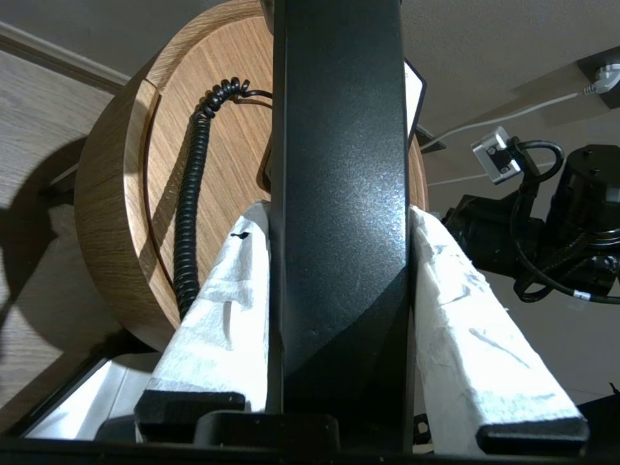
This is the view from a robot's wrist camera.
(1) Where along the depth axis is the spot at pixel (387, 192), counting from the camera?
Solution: approximately 9.6 centimeters
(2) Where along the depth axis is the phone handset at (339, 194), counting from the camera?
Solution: approximately 9.5 centimeters
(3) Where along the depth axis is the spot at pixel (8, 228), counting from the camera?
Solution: approximately 73.9 centimeters
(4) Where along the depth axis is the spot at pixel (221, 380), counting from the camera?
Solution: approximately 6.3 centimeters
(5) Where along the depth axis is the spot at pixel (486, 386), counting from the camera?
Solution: approximately 6.3 centimeters
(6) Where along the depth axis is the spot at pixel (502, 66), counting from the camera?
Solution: approximately 71.1 centimeters
